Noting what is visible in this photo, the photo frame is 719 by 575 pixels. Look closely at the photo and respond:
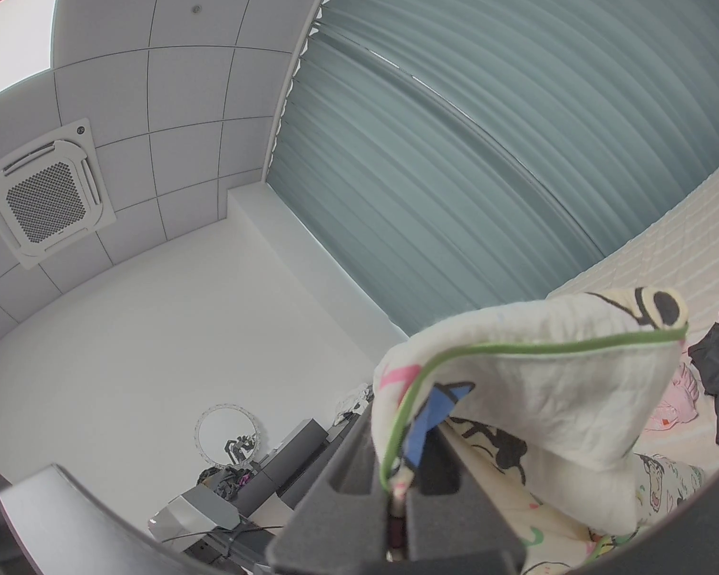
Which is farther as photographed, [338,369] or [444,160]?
[338,369]

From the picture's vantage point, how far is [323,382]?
2.149 meters

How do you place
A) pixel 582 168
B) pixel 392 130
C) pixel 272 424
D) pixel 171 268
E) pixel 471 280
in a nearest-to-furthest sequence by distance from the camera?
pixel 582 168, pixel 392 130, pixel 471 280, pixel 272 424, pixel 171 268

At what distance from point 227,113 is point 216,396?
2.268 m

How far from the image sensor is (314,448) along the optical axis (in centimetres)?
154.4

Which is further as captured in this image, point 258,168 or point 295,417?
point 258,168

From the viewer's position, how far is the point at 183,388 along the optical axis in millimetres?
1694

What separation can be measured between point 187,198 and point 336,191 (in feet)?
4.807

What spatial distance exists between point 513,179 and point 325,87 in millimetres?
1550

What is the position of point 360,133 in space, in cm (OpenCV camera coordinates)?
(-1.2, -110.4, 158.6)

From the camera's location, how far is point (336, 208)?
2.084 meters

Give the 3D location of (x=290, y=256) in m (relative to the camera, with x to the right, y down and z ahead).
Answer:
(-0.639, -0.280, 2.231)

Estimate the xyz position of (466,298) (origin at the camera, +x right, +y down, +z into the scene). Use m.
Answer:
(0.778, 0.085, 1.696)

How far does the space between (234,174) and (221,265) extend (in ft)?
3.044

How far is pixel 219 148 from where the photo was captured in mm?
1856

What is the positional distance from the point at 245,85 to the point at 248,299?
6.100 ft

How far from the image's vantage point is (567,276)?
113.5cm

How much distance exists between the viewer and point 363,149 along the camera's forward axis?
1.637 metres

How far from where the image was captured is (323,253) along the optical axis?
2397mm

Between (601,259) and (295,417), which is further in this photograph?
(295,417)

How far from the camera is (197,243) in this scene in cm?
235.2

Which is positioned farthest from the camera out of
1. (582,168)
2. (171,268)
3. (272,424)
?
(171,268)

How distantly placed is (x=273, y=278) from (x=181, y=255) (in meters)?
0.995
